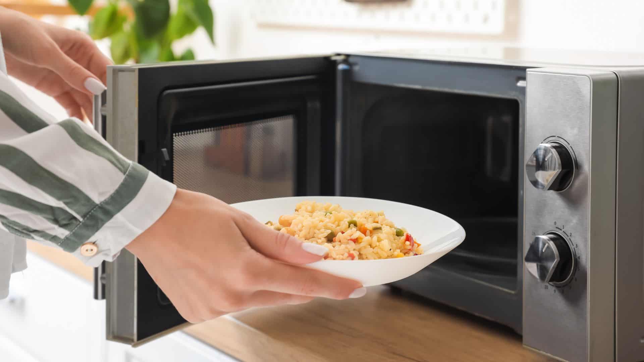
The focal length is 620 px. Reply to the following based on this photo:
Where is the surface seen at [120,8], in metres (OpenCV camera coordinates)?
(-0.74, -0.63, 2.28)

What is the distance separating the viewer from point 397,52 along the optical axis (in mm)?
873

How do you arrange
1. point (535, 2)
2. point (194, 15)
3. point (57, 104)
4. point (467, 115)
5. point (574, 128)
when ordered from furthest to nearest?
point (57, 104) → point (194, 15) → point (535, 2) → point (467, 115) → point (574, 128)

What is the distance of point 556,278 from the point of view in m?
0.62

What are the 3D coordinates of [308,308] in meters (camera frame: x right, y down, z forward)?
(-0.02, 0.18, 0.87)

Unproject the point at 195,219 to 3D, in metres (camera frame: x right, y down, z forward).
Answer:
(-0.10, 0.03, 0.50)

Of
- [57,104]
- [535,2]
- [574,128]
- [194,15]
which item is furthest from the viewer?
[57,104]

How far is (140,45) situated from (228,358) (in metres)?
1.43

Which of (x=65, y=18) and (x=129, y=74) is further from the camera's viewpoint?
(x=65, y=18)

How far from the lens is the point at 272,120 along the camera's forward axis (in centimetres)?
84

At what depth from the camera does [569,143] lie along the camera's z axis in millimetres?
607

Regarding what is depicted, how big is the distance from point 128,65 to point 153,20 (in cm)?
133

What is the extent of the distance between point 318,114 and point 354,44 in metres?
0.70

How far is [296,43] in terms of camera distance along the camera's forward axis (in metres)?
1.70

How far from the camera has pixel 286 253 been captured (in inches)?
19.6

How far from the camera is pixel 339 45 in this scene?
1.58 metres

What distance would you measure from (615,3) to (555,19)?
0.38ft

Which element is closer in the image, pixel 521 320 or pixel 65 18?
pixel 521 320

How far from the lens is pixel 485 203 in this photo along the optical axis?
0.99m

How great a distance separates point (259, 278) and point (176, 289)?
79 mm

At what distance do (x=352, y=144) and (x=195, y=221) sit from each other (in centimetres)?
43

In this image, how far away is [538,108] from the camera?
0.63m

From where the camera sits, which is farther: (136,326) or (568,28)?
(568,28)
